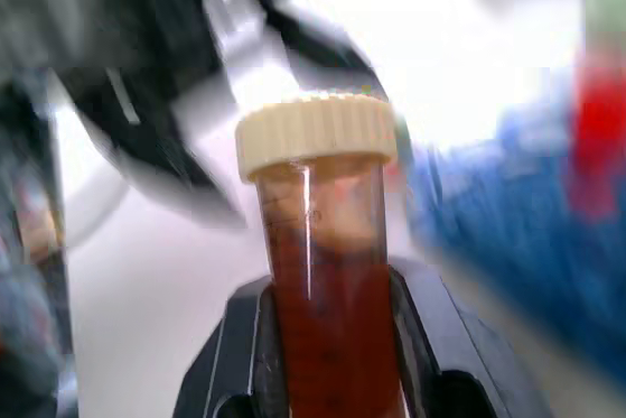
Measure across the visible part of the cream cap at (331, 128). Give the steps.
Real span ≈ 3.1 cm
Opposite edges: (237, 144), (393, 119)
Span in the image = sqrt((393 - 237)^2 + (144 - 119)^2) = 158 px
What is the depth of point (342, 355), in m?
0.081
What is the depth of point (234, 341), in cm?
7.2
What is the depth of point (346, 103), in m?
0.079
